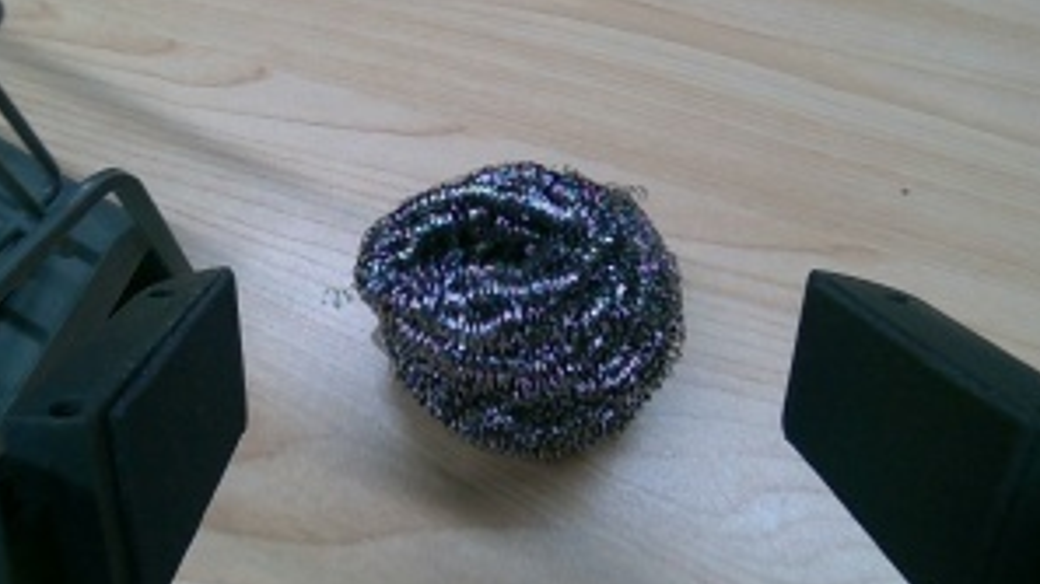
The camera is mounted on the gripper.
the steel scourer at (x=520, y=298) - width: 5.8 centimetres
